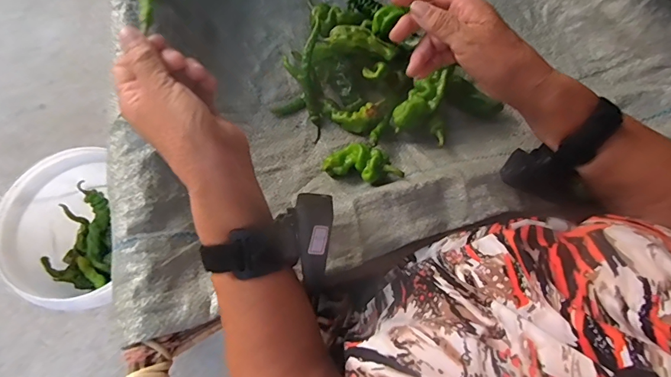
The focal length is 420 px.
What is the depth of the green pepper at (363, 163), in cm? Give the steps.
Edge pixels: (323, 161), (404, 175)
True span: about 8.8 cm
Span in the image = sqrt((404 - 323)^2 + (175 - 161)^2) = 82 px
Depth = focal length * true span / span in the image = 420 * 8.8 / 82 = 45.1 cm
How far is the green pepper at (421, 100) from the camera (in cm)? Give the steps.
Edge pixels: (445, 68), (396, 133)
True span: about 9.2 cm
Span in the image = sqrt((445 - 396)^2 + (133 - 68)^2) = 81 px
Depth = focal length * true span / span in the image = 420 * 9.2 / 81 = 47.7 cm
